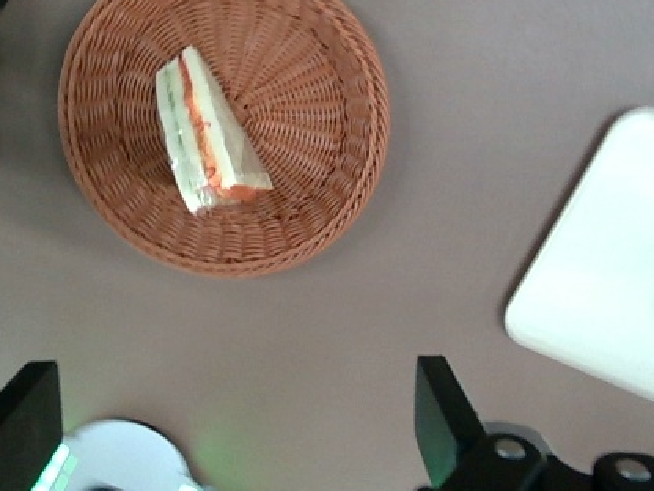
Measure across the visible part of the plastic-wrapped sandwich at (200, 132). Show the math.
Physical size ≈ 6.5 cm
Edge pixels: (166, 151), (233, 116)
Size in pixels = √((233 − 166)² + (151 − 116)²) = 76 px
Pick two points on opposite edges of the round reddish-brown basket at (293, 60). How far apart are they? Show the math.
Physical size ≈ 29.2 cm
Edge pixels: (60, 113), (389, 113)
Size in pixels = 389 − 60 = 329 px
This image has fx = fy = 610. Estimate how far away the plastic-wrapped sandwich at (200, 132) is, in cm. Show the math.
Depth = focal length × physical size / size in pixels = 610 × 6.5 / 76 = 52.2 cm
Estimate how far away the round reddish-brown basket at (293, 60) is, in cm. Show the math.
Depth = focal length × physical size / size in pixels = 610 × 29.2 / 329 = 54.1 cm
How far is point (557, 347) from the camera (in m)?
0.643
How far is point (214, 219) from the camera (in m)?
0.602
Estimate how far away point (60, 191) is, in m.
0.621
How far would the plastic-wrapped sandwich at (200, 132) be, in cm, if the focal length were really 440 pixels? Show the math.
Depth = focal length × physical size / size in pixels = 440 × 6.5 / 76 = 37.6 cm
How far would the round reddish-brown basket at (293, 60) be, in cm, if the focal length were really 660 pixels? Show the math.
Depth = focal length × physical size / size in pixels = 660 × 29.2 / 329 = 58.6 cm
